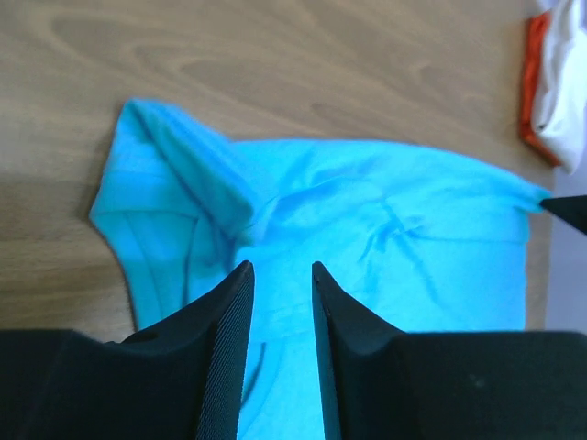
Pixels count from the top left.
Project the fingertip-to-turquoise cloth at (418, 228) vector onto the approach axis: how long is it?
14.0 cm
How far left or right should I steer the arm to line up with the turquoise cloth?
right 12.6 cm
